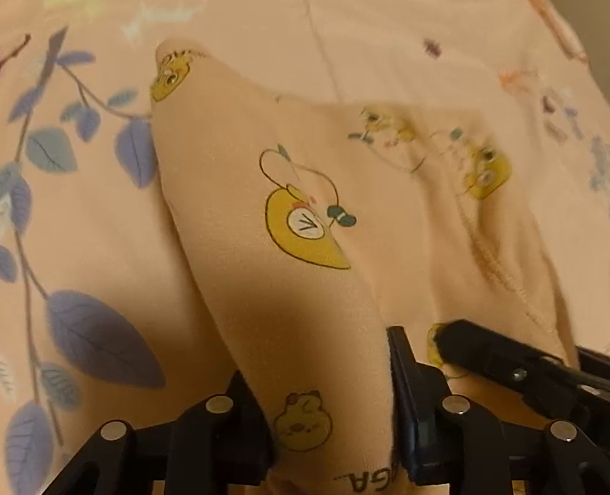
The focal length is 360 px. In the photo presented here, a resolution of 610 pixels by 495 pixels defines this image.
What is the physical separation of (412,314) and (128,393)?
0.384 ft

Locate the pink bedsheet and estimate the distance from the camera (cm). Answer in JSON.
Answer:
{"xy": [50, 342], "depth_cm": 11.4}

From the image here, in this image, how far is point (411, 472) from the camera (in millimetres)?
67

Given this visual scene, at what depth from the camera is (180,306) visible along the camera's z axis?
0.137 meters

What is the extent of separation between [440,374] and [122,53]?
0.823 ft

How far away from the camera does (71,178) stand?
0.145 meters

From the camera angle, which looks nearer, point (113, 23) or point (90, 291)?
point (90, 291)

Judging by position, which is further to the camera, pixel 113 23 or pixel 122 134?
pixel 113 23

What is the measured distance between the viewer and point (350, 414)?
0.254 ft

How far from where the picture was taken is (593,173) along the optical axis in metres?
0.322

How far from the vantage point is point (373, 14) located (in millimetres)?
304

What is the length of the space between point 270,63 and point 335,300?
0.635 ft

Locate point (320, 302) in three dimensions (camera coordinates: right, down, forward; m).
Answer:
(0.004, 0.014, 0.088)

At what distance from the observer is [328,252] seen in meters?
0.097

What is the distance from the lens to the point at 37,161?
145mm

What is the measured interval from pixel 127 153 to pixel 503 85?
0.376 meters

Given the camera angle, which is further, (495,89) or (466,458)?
(495,89)

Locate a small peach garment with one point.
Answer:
[296, 206]

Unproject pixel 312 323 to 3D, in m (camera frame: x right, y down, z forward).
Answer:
(0.002, 0.018, 0.086)
